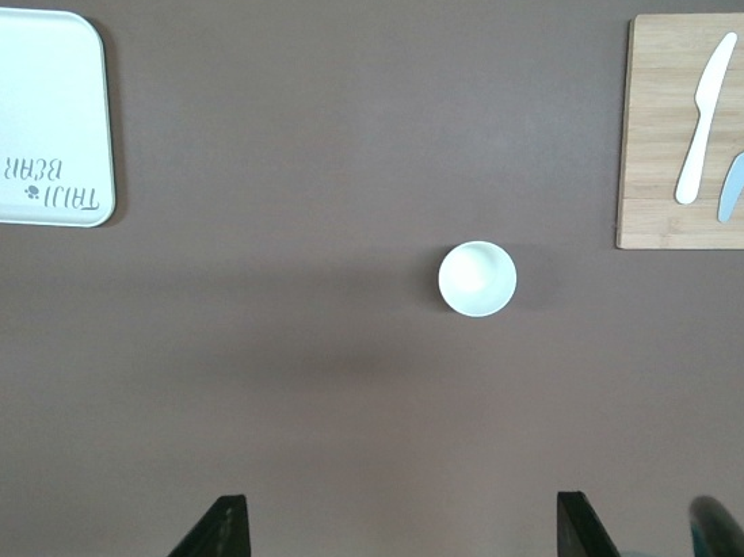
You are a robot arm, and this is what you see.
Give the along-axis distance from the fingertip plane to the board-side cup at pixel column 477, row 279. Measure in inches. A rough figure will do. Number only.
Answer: 17
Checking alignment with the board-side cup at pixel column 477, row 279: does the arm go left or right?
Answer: right
